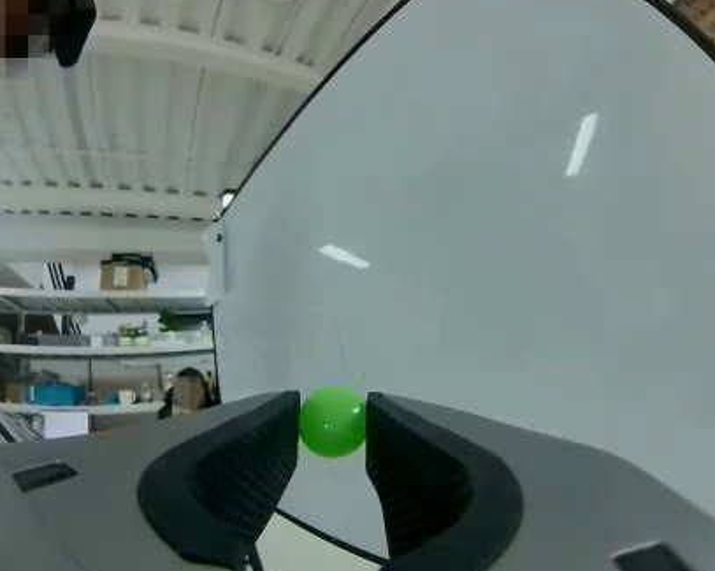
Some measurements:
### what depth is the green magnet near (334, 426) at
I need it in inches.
Approximately 4.1 inches.

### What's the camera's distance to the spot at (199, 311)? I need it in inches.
90.6 inches or so.

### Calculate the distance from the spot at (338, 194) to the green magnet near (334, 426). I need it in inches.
Looks like 16.4 inches.

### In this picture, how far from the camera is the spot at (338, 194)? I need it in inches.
The depth is 17.9 inches.

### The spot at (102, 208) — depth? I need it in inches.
Its depth is about 77.0 inches.

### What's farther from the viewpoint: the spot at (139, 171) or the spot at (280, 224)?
That would be the spot at (139, 171).

